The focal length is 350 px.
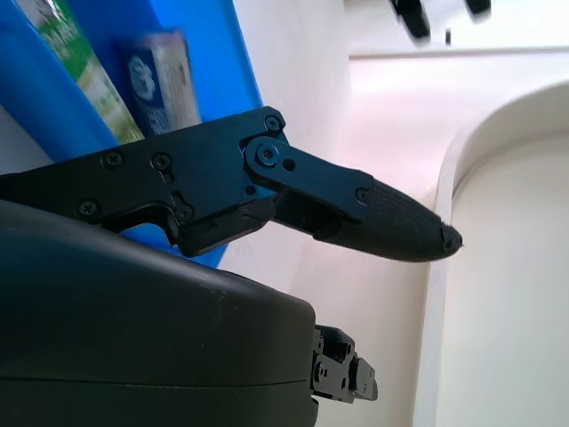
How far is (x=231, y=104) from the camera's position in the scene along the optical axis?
1.086 feet

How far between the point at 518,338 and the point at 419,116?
71.9cm

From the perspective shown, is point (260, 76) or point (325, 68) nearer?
point (260, 76)

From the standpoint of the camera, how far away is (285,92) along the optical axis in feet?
1.770

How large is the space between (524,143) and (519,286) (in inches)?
16.11

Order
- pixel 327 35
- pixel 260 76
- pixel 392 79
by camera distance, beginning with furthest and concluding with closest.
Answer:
pixel 392 79 > pixel 327 35 > pixel 260 76

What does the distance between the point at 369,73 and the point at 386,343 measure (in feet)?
3.002

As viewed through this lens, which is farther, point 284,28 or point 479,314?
point 479,314

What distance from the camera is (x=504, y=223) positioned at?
0.843m

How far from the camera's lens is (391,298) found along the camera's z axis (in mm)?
863

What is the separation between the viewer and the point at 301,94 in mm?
601

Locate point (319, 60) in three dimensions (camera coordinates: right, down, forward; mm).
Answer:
(52, -293, 660)

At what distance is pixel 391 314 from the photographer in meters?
0.846

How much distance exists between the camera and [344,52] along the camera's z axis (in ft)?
2.640

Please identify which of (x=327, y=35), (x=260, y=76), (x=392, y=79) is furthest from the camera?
(x=392, y=79)

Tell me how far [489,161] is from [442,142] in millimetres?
180

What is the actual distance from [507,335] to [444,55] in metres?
0.960

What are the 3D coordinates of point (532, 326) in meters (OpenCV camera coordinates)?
(0.502, 0.233, 0.723)

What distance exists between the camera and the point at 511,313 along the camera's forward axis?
74.3cm

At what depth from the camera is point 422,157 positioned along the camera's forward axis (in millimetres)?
1082

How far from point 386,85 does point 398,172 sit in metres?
0.343

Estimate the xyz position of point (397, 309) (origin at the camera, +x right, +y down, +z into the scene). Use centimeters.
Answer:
(25.8, 23.0, 84.9)

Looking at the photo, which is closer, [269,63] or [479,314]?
[269,63]
